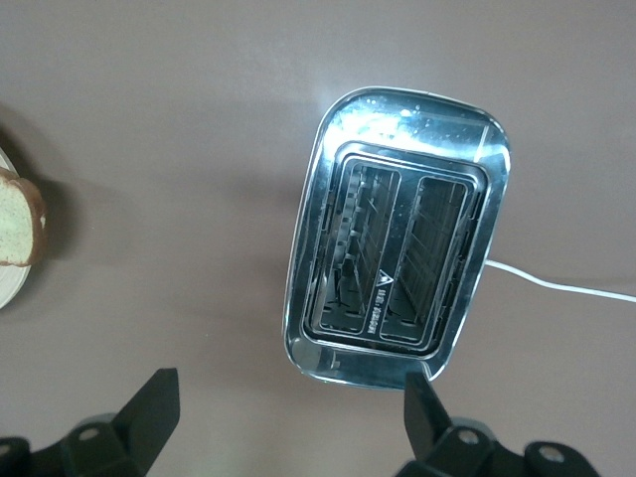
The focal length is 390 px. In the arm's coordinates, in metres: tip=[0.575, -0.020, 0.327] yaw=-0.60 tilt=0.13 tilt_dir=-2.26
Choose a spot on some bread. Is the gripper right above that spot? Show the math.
Bread: pixel (19, 219)
Spot straight below the gripper: (307, 268)
Offset right in the picture ≈ -0.324 m
Offset up in the picture ≈ 0.019 m
Picture right, in the arm's axes = (cos(yaw), sin(yaw)) = (cos(-0.60), sin(-0.60)) = (0.825, -0.565)
Picture up, in the arm's axes = (-sin(yaw), cos(yaw)) = (0.565, 0.825)
Move = offset right × picture right + offset up × picture up = -0.324 × (0.825, -0.565) + 0.019 × (0.565, 0.825) = (-0.257, 0.199) m
New position = tip + move = (0.575, -0.020) + (-0.257, 0.199) = (0.318, 0.179) m
Distance to move = √((-0.257)² + 0.199²) = 0.325 m
Lined up (within 0.02 m)? 0.325 ≥ 0.02, so no
